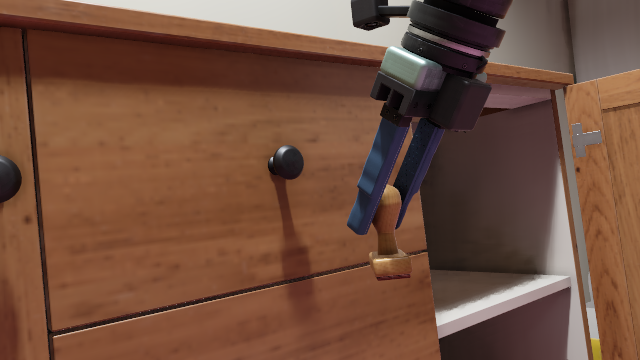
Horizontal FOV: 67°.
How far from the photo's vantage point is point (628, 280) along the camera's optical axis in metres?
0.818

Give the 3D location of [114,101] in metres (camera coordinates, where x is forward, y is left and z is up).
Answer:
(0.407, 0.172, 0.066)

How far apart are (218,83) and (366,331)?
311 mm

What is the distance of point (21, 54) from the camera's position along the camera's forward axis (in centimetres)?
36.9

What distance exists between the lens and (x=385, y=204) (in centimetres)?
39.4

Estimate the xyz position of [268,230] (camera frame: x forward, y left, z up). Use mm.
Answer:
(481, 51, -50)

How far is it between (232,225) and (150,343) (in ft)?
0.403

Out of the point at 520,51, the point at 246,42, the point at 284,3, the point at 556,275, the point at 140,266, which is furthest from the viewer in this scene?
the point at 520,51

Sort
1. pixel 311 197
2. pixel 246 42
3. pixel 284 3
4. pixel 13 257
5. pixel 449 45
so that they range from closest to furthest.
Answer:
pixel 449 45, pixel 13 257, pixel 246 42, pixel 311 197, pixel 284 3

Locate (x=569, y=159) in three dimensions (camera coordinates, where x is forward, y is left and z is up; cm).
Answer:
(174.0, -89.6, 7.4)

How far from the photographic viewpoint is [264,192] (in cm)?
48.3

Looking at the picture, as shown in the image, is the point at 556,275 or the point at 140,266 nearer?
the point at 140,266

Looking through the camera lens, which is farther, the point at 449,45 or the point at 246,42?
the point at 246,42

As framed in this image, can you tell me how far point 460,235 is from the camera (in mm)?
1071

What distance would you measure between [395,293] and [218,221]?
0.242m

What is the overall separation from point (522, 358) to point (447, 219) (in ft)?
1.045

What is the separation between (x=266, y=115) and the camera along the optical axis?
0.495 m

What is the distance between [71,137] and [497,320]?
90.5 centimetres

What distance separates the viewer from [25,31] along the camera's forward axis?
37.5cm

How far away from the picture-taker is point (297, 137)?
51.5cm

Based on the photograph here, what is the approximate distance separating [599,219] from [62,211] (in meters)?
0.830

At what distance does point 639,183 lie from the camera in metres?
0.802

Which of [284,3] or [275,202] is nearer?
[275,202]
